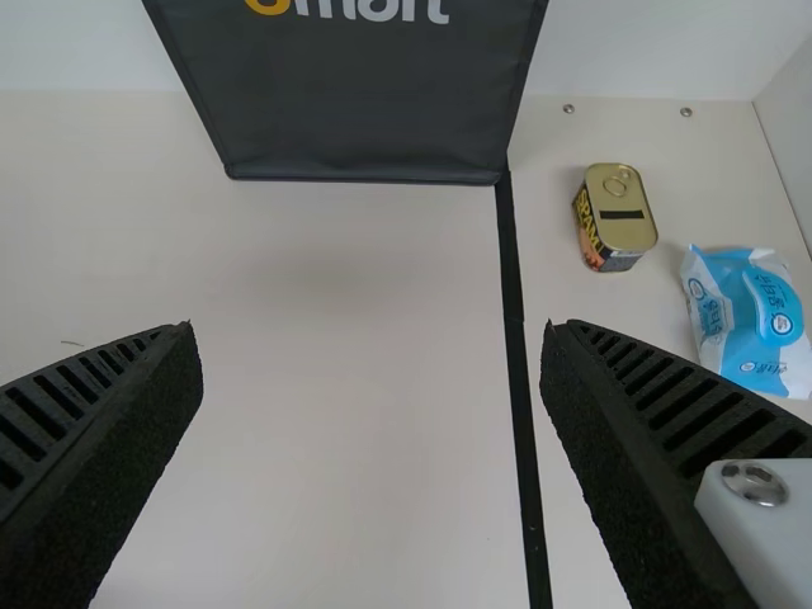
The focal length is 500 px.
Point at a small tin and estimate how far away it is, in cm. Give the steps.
Location: (613, 215)
Edge pixels: (600, 164), (626, 269)
Span in the image = √((626 − 600)² + (269 − 164)²) = 108 px
True span ≈ 10.8 cm
Depth = focal length × true span / span in the image = 500 × 10.8 / 108 = 50.0 cm
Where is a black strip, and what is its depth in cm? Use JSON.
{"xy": [505, 221], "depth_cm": 52.3}
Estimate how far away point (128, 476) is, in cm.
8.2
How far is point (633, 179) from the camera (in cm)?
48.8
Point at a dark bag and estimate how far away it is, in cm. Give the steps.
Location: (308, 89)
Edge pixels: (188, 91), (520, 91)
Span in the image = 520 − 188 = 332 px
True span ≈ 29.5 cm
Depth = focal length × true span / span in the image = 500 × 29.5 / 332 = 44.4 cm
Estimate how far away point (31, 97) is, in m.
0.59
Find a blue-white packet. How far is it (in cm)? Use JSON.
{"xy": [742, 298], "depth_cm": 41.9}
